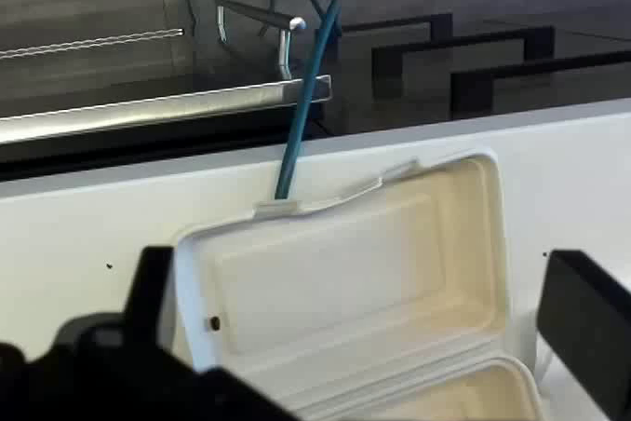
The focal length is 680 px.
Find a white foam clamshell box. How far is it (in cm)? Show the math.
Location: (348, 285)
Opposite edges: (186, 344), (507, 287)
Span in the image = sqrt((507 - 186)^2 + (344 - 287)^2) = 326 px
Actual span: about 22.4 cm
Distance = focal length * actual span / span in the image = 680 * 22.4 / 326 = 46.7 cm
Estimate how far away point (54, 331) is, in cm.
46.5
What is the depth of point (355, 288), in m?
0.470
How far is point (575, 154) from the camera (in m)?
0.465
